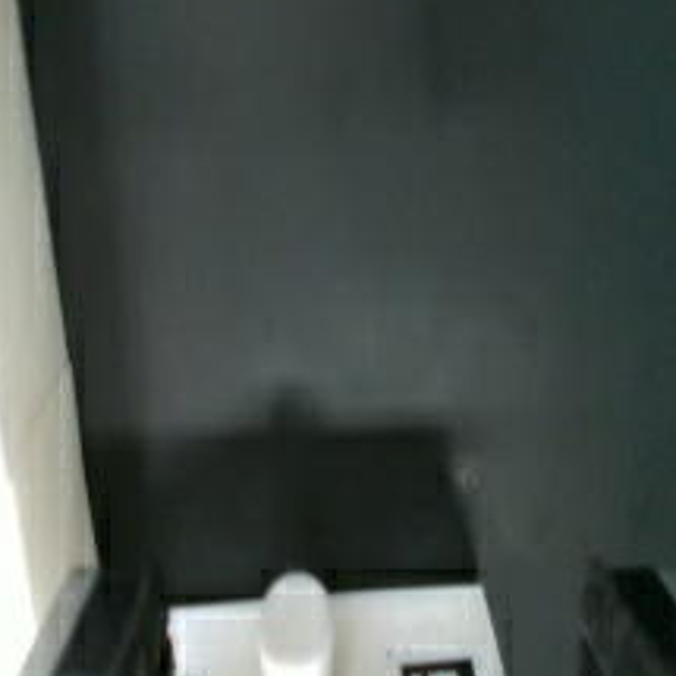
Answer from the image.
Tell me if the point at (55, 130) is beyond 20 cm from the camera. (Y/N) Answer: N
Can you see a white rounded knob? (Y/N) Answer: Y
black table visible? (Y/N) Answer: Y
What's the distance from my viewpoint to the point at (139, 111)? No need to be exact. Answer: Roughly 11 cm.
